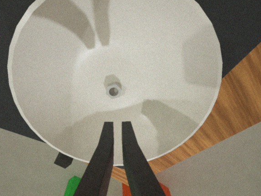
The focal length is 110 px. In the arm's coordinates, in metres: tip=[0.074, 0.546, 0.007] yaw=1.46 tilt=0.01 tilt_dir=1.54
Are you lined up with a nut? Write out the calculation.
Nut: pixel (112, 94)
Spot straight below the gripper: (116, 97)
Offset right in the picture ≈ -0.006 m
Offset up in the picture ≈ 0.003 m
Picture right, in the arm's axes = (cos(yaw), sin(yaw)) = (cos(1.46), sin(1.46)) = (0.111, 0.994)
Picture up, in the arm's axes = (-sin(yaw), cos(yaw)) = (-0.994, 0.111)
Move = offset right × picture right + offset up × picture up = -0.006 × (0.111, 0.994) + 0.003 × (-0.994, 0.111) = (-0.004, -0.006) m
Goal = tip + move = (0.074, 0.546) + (-0.004, -0.006) = (0.070, 0.540) m
Length of the move = √((-0.004)² + (-0.006)²) = 0.007 m
Lined up (within 0.02 m)? 0.007 < 0.02, so yes
